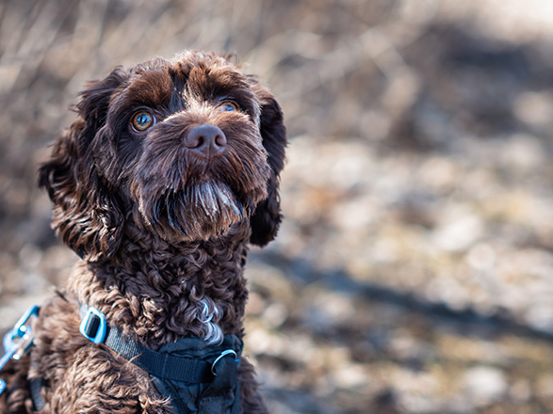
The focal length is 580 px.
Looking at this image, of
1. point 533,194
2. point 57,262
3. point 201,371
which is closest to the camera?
point 201,371

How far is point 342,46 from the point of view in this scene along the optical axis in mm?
7788

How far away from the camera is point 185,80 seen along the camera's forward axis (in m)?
2.35

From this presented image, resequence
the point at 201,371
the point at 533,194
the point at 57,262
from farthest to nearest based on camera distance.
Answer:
the point at 533,194 → the point at 57,262 → the point at 201,371

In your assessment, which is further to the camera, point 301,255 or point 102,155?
point 301,255

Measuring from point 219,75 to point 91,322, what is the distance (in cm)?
108

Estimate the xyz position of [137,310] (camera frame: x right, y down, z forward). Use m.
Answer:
(-0.53, 0.39, 2.23)

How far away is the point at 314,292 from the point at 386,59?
444 cm

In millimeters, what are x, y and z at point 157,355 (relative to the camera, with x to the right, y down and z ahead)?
(-439, 549, 2158)

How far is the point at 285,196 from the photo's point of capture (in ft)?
22.6

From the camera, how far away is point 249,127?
2.24 meters

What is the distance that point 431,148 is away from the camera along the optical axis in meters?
8.52

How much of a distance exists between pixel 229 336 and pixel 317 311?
8.63 ft

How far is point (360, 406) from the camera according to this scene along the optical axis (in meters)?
3.89

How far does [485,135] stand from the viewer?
9.21 meters

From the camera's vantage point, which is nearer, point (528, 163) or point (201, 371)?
point (201, 371)

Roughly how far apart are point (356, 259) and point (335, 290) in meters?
0.61

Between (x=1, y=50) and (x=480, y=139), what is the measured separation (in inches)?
271

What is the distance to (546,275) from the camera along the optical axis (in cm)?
552

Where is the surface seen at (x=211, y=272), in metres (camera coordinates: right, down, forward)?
(-0.26, 0.26, 2.35)

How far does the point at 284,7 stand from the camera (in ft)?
24.0

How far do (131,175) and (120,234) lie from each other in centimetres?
24

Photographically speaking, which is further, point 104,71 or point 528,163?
point 528,163
